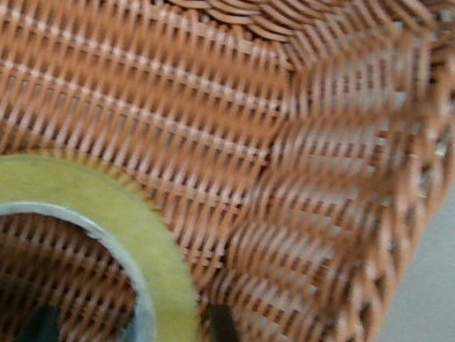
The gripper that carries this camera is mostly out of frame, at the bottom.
Query: Left or right of the gripper: the reddish-brown basket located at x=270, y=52?
Result: right
Query: Ignoring left-right and up-down, how far ahead of the fingers along the tool axis is the reddish-brown basket in m?
Result: 0.032 metres
